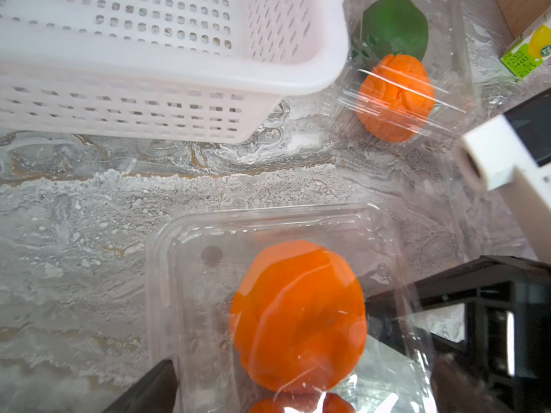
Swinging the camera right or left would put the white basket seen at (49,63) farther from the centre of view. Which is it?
Right
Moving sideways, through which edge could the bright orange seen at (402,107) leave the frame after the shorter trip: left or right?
Right
